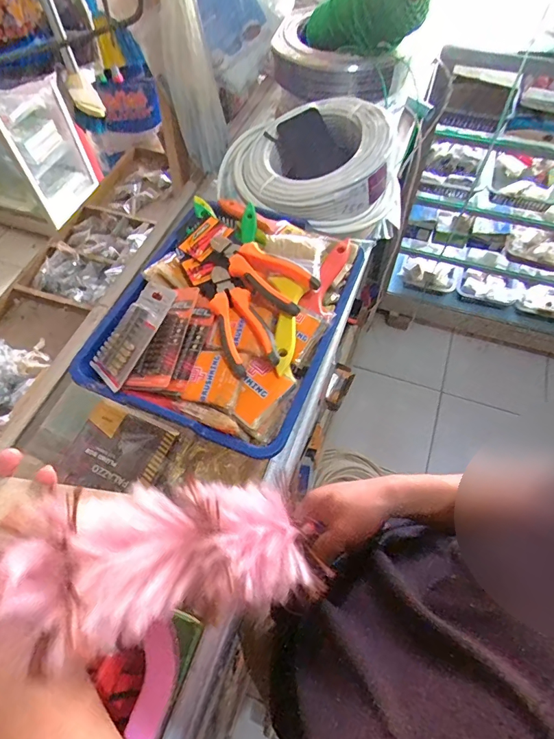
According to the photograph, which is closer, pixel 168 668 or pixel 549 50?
pixel 168 668

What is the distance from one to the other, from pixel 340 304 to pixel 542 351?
173.9cm

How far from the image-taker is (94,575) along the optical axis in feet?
0.839

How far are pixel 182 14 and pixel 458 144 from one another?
1095 mm

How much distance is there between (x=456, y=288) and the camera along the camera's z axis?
1.849m

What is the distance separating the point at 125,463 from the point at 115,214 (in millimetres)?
896

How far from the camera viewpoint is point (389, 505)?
0.401m

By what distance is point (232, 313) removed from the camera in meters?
0.498

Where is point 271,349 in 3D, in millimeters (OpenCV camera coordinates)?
(-6, -22, 451)

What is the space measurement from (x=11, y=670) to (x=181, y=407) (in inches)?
10.05

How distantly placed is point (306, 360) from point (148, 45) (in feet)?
1.811

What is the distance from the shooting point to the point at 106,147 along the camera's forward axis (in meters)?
1.445

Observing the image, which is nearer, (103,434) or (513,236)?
(103,434)

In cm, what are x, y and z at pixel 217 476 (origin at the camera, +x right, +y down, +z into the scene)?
(-9.5, 16.9, 65.6)

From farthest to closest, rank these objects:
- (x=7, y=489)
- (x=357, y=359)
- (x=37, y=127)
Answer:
(x=37, y=127)
(x=357, y=359)
(x=7, y=489)

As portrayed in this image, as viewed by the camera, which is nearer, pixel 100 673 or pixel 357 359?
pixel 100 673

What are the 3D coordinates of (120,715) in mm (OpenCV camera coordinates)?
(-125, 276, 329)

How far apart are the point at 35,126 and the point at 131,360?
2315 millimetres

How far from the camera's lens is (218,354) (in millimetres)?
465

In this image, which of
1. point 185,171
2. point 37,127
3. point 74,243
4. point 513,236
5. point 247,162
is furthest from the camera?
point 37,127

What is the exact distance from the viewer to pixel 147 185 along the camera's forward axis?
1364 mm

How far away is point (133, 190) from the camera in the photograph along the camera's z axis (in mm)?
1361

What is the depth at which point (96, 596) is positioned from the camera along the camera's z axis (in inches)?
9.91
